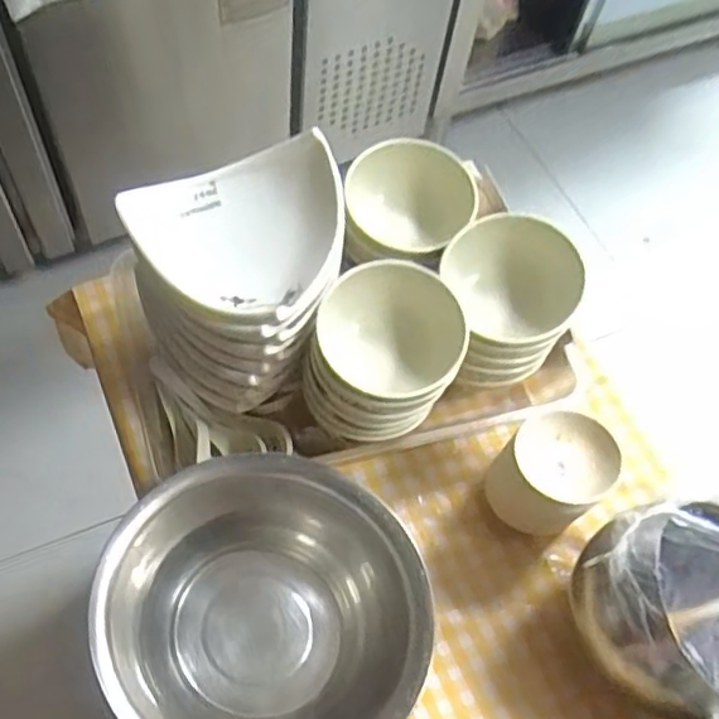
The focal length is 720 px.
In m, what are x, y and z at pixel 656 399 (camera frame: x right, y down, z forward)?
(0.608, 0.103, 1.684)

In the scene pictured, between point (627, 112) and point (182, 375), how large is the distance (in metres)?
1.69

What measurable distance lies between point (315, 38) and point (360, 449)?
107.1 cm

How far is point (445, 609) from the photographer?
2.210 feet

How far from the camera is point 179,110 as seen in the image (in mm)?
1511

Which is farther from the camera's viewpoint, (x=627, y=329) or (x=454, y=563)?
(x=627, y=329)

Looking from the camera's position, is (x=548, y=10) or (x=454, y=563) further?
(x=548, y=10)

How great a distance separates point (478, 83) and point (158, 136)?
80.8 centimetres

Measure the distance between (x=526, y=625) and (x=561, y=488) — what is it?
131mm

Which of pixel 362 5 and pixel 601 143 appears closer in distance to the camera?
pixel 362 5

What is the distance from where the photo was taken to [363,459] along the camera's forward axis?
0.73 m

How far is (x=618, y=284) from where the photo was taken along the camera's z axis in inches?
72.13

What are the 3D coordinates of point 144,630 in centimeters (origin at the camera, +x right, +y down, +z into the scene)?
(-17.8, 22.4, 55.1)

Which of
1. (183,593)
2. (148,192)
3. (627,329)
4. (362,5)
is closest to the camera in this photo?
(183,593)

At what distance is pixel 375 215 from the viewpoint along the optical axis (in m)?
0.78

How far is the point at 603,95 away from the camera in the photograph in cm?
206.6

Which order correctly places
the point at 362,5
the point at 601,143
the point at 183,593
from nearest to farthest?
the point at 183,593, the point at 362,5, the point at 601,143

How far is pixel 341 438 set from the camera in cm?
68.6

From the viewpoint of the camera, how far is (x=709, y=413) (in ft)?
5.63

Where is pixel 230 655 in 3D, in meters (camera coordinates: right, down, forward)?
(-0.112, 0.259, 0.590)

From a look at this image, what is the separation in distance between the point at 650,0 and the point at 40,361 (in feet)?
5.28

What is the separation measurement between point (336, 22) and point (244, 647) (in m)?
1.24

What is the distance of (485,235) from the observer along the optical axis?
0.72 metres
